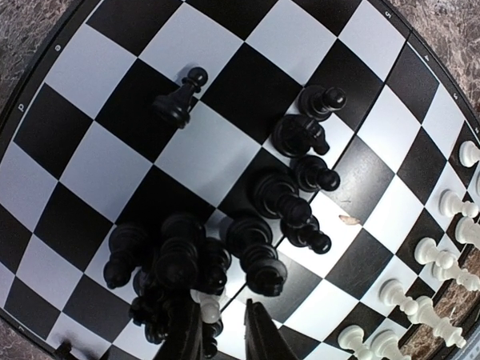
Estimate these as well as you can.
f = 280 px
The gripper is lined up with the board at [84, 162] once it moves 2.3 inches to the left and 1.8 inches up.
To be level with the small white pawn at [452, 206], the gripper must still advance 1.3 inches.
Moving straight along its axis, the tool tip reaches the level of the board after 1.4 inches.
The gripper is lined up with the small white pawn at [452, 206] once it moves 5.1 inches to the right and 0.9 inches up.
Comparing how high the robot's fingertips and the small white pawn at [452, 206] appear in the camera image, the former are lower.
